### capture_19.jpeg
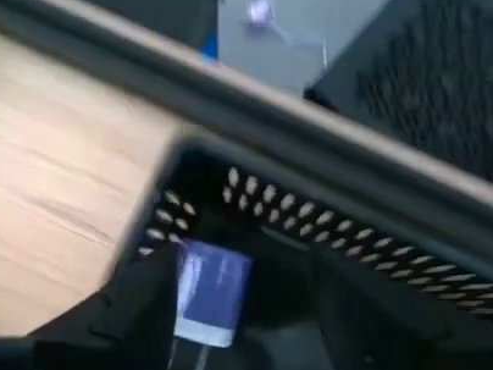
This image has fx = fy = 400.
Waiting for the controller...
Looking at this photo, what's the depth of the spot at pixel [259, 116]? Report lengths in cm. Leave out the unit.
16.8
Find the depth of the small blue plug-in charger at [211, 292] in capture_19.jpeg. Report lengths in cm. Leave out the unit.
13.4
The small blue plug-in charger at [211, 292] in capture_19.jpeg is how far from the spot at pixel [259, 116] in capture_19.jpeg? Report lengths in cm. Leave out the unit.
7.5
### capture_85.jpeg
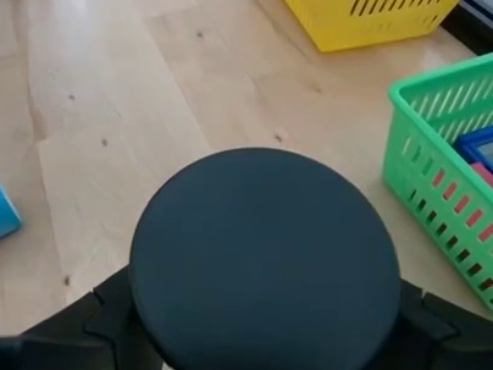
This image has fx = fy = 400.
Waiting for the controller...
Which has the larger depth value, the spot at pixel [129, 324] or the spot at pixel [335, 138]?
spot at pixel [335, 138]
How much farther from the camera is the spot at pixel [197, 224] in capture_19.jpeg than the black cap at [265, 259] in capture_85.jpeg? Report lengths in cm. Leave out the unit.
10.5
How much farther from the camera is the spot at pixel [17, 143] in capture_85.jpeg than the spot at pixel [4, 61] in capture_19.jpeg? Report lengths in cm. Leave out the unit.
3.5
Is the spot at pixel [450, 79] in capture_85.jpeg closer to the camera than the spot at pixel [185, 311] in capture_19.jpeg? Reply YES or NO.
NO
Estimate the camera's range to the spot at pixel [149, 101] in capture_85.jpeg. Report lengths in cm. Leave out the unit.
24.6
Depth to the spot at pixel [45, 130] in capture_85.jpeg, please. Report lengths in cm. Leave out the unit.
22.4
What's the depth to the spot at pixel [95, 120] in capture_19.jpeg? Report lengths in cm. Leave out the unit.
18.1
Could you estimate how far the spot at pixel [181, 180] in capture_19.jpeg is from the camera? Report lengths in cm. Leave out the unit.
13.1
